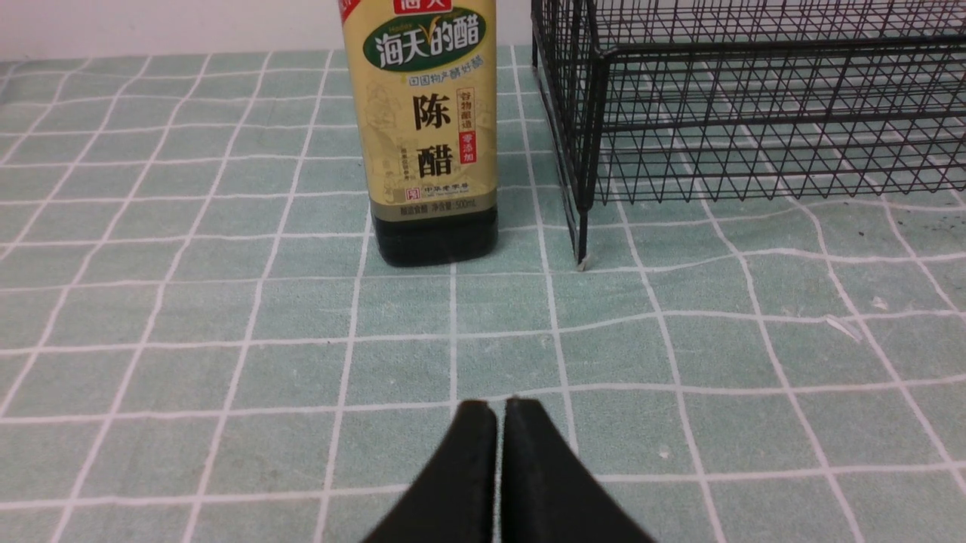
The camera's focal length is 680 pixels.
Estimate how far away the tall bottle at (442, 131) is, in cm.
32.2
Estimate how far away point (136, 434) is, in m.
0.271
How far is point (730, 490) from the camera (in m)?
0.263
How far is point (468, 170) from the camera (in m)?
0.334
